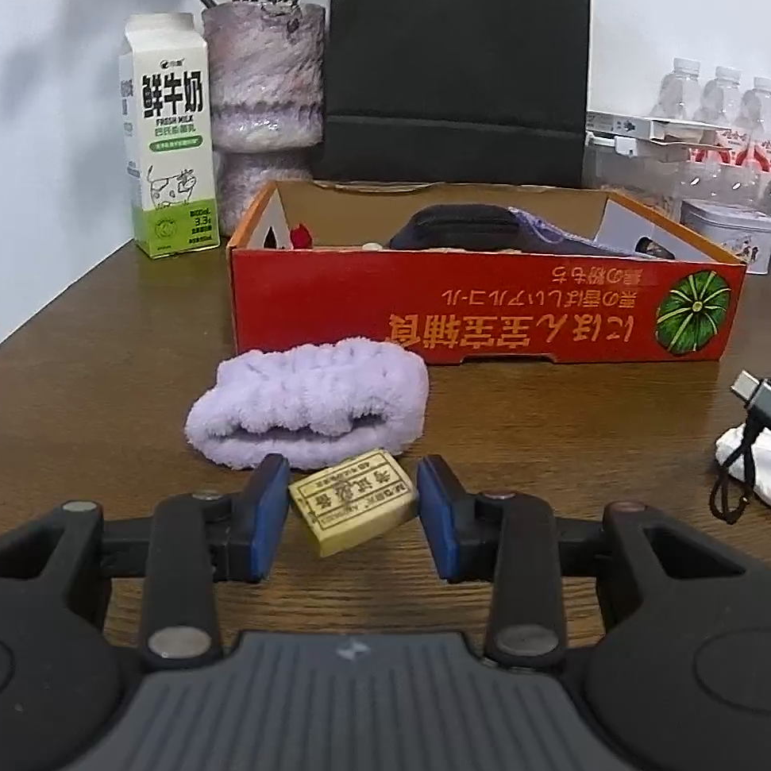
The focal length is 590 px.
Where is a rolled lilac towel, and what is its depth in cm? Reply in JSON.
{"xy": [307, 402], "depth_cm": 23.4}
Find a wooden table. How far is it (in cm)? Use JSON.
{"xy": [41, 430], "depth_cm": 27.5}
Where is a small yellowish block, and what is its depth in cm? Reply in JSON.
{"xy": [351, 498], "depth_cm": 13.8}
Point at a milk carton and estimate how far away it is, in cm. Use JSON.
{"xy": [168, 136], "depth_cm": 50.3}
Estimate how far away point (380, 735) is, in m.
0.05
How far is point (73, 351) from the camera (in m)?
0.36
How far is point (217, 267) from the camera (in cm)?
51.4
